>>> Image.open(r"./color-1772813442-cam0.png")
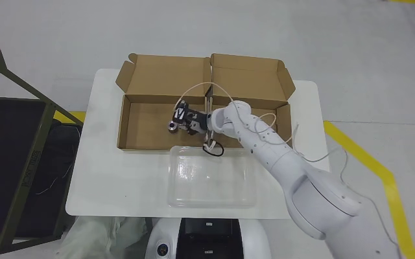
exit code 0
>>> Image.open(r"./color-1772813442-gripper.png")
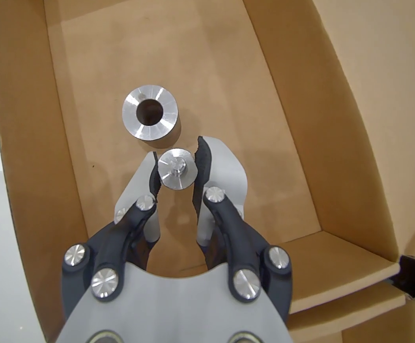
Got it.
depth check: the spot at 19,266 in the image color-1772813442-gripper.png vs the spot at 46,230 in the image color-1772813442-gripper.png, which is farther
spot at 19,266 in the image color-1772813442-gripper.png
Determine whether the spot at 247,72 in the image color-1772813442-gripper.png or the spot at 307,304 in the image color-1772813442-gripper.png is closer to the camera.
spot at 307,304 in the image color-1772813442-gripper.png
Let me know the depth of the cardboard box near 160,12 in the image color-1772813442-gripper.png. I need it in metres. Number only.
0.167
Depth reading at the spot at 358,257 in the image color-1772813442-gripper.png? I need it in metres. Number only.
0.130
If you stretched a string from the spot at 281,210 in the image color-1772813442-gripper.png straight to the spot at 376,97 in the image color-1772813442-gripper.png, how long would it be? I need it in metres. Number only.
0.105
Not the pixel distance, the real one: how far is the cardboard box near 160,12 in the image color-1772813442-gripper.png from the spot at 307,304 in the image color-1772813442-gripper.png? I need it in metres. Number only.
0.258
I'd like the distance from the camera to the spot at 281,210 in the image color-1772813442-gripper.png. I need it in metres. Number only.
0.174
